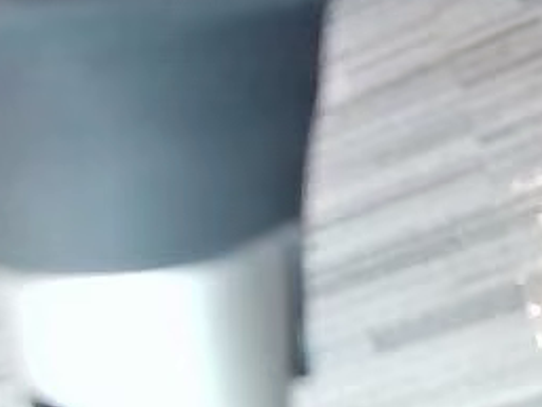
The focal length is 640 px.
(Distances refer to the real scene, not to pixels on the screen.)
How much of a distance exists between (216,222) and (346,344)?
1.966 feet

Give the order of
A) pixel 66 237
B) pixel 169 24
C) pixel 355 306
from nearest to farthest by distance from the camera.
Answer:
pixel 169 24 < pixel 66 237 < pixel 355 306

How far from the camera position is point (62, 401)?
0.261 feet

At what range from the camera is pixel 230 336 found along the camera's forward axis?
100 millimetres

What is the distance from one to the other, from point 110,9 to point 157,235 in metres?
0.033

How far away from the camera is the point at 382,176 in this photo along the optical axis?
0.652m

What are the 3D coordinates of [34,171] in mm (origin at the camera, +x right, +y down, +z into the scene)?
(-29, -5, 88)

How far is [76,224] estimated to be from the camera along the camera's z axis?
92mm

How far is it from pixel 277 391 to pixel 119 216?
0.128ft

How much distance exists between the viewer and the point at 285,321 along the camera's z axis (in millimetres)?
105

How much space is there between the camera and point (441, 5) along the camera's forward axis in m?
0.617

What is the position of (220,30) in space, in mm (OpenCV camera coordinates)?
(-4, -15, 55)

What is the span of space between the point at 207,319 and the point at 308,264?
595mm

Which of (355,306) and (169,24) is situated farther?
(355,306)

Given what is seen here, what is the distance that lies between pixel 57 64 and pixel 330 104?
630 millimetres

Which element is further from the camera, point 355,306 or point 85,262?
point 355,306

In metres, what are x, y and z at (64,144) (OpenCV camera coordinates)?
(-0.025, -0.008, 0.085)

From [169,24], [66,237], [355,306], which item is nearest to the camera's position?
[169,24]

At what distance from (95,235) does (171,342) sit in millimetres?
19

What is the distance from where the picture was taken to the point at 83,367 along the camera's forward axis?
0.338 ft

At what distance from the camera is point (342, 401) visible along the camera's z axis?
0.657 m

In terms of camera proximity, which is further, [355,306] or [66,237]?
[355,306]

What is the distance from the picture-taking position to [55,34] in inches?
2.90
